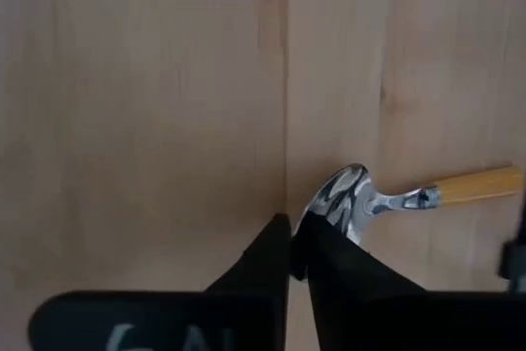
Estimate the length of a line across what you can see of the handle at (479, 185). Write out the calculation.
Real size: about 1.3 cm
Opposite edges: (478, 173), (482, 198)
Size in pixels = sqrt((482 - 478)^2 + (198 - 173)^2) = 25 px
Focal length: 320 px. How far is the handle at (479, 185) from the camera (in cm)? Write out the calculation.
Depth = focal length * real size / size in pixels = 320 * 1.3 / 25 = 16.6 cm
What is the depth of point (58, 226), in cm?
8.2
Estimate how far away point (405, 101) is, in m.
0.133
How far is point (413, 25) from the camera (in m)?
0.126
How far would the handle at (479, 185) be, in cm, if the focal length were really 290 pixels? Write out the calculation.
Depth = focal length * real size / size in pixels = 290 * 1.3 / 25 = 15.1 cm
